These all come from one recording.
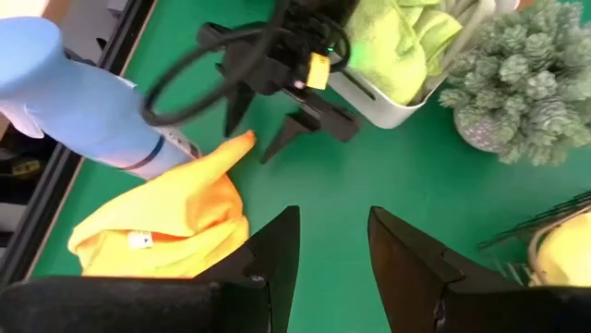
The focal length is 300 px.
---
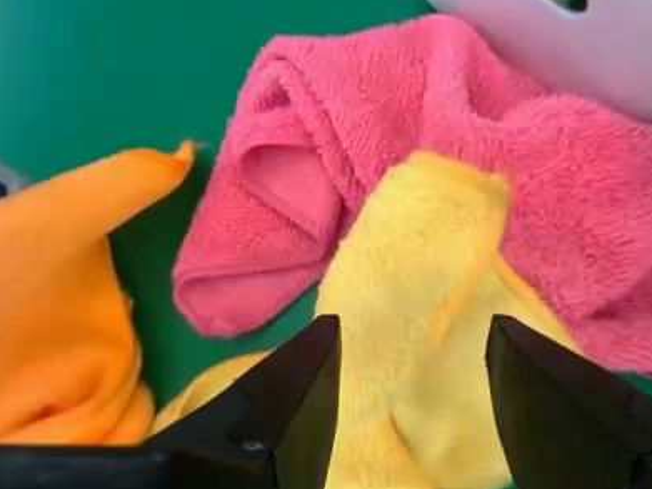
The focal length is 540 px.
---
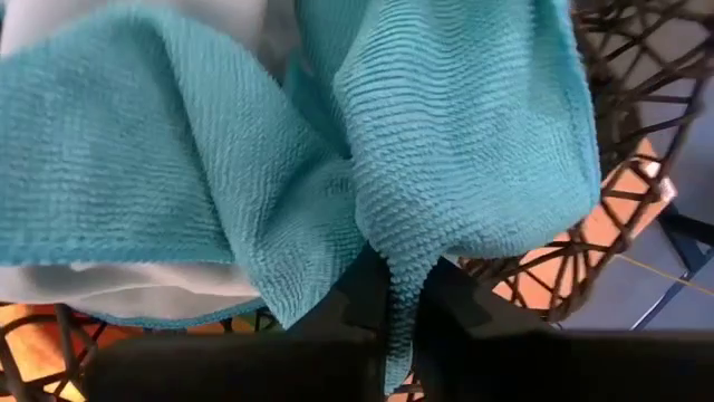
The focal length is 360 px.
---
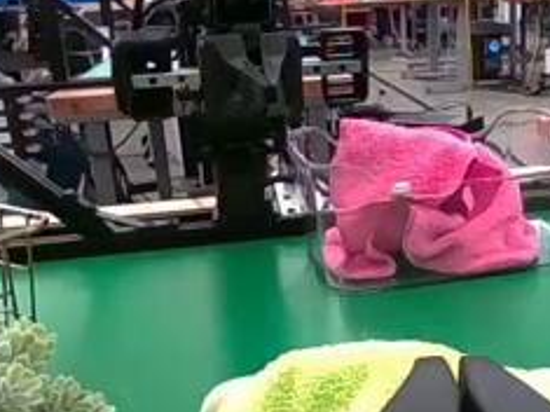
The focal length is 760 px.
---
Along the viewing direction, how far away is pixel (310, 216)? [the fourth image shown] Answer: Close to 712 mm.
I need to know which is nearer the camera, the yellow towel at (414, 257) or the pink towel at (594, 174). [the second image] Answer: The yellow towel is nearer the lens.
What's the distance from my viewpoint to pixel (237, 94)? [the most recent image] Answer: 568 mm, roughly.
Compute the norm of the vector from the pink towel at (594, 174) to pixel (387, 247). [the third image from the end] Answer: About 80 mm, straight-line.
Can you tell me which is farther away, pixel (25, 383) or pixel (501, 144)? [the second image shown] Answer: It would be pixel (25, 383).
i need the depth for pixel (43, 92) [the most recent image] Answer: Approximately 2524 mm.
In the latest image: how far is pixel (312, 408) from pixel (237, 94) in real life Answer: ~341 mm
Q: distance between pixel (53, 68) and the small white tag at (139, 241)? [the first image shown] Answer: Close to 180 mm.
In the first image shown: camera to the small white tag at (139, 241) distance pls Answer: Depth: 279 mm.
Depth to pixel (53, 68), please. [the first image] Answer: Looks like 145 mm.
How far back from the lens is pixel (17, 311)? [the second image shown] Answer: Roughly 181 mm.
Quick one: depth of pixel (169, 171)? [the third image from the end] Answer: It's about 196 mm away.
